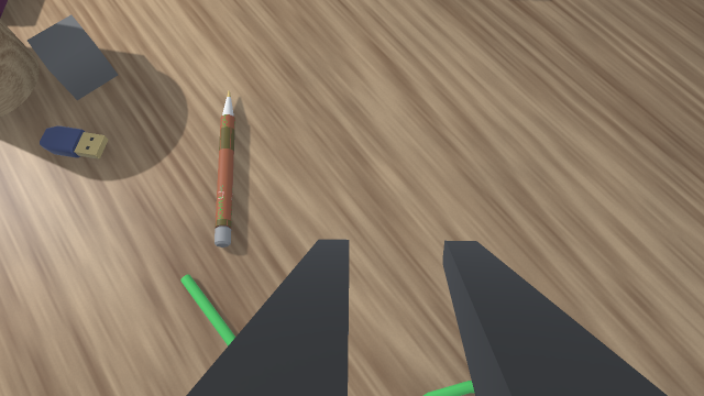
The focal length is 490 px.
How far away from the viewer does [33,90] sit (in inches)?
10.74

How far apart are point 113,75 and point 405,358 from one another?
219 mm

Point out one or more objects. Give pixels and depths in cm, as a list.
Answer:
- cube [73,57]: 24.9 cm
- pen [224,176]: 23.8 cm
- plug [73,142]: 24.8 cm

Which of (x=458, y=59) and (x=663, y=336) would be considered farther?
(x=458, y=59)

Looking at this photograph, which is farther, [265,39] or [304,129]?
[265,39]

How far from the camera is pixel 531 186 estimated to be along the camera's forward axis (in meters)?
0.238

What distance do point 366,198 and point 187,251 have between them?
0.089m

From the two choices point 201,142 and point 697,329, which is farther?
point 201,142

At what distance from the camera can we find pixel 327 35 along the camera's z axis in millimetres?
281

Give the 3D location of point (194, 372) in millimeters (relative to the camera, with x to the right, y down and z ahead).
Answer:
(-68, 75, 209)

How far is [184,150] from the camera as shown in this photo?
25.4cm

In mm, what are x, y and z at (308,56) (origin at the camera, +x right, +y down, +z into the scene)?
(-25, -80, 276)

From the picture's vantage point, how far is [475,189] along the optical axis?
0.238 m

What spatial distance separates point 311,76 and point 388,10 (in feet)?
0.211

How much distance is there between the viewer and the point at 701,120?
250mm

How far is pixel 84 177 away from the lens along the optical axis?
24.9cm

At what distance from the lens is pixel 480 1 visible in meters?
0.287

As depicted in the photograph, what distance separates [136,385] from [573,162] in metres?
0.228
